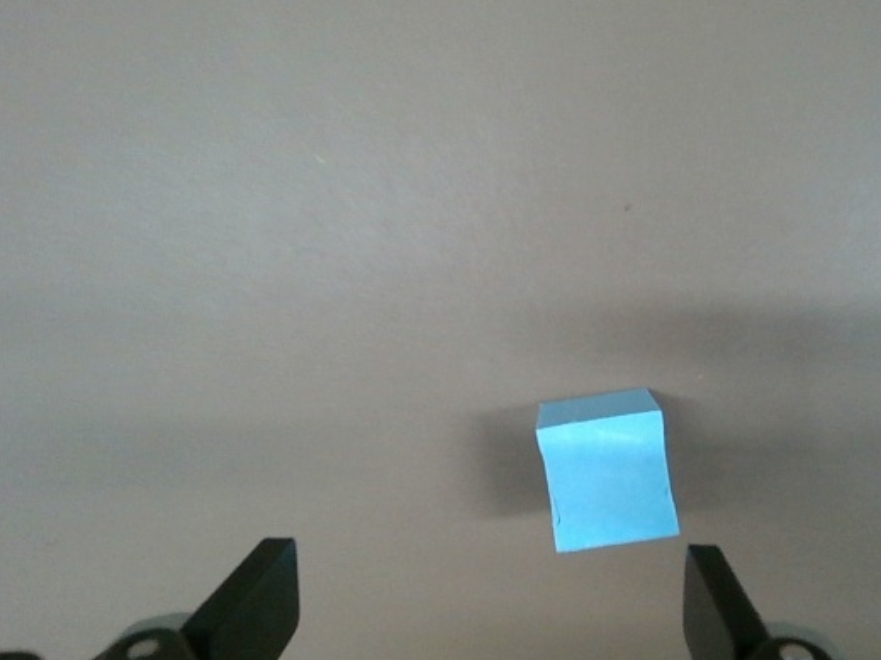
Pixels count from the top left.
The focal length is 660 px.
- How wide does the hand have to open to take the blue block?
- 5.7 centimetres.
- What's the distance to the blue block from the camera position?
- 31.2 centimetres.
